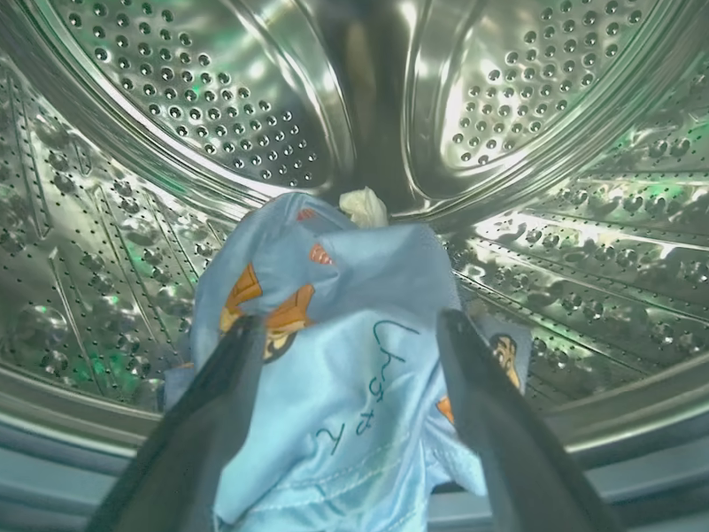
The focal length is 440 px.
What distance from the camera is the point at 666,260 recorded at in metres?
0.263

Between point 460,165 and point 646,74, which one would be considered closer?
point 646,74

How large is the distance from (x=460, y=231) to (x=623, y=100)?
0.162 metres

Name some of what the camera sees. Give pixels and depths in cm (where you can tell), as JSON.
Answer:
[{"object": "clothes", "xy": [338, 364]}, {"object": "steel drum", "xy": [169, 72], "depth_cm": 33.5}]

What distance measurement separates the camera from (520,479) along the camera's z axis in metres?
0.065

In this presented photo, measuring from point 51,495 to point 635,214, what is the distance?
0.348 meters

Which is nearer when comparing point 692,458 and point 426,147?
point 692,458

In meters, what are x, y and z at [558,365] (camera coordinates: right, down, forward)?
(0.135, 0.066, 0.285)

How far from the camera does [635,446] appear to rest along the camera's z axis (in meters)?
0.147

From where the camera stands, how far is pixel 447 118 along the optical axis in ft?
1.169

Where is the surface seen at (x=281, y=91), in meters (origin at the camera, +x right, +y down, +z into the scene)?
(-0.059, -0.143, 0.350)

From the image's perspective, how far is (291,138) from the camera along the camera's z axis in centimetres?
37.4

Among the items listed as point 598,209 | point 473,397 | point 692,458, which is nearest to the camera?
point 473,397

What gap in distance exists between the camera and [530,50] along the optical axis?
0.313m

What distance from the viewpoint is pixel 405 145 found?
1.227 ft

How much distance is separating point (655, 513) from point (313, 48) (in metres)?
0.334

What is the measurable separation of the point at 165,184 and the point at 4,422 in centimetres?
25.4

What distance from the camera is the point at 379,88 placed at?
340 millimetres
